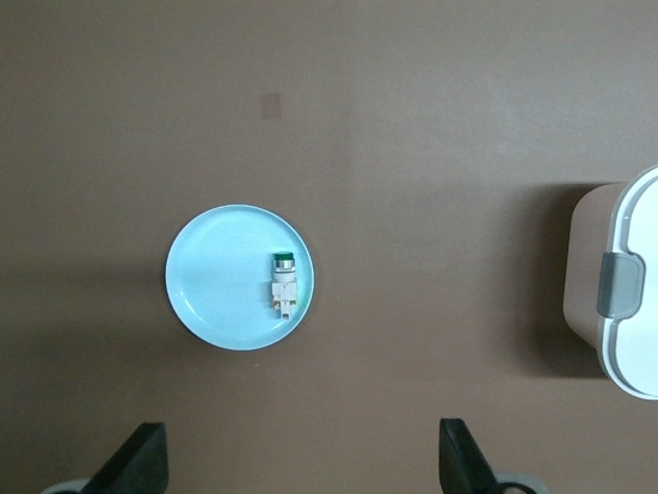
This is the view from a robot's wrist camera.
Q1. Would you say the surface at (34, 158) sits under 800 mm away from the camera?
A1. yep

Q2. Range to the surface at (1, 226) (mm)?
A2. about 586 mm

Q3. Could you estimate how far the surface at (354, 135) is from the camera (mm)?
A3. about 574 mm

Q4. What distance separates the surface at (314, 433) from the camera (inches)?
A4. about 24.4 in

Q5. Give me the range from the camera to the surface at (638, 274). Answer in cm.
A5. about 44.0 cm

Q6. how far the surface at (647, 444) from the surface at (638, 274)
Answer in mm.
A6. about 338 mm

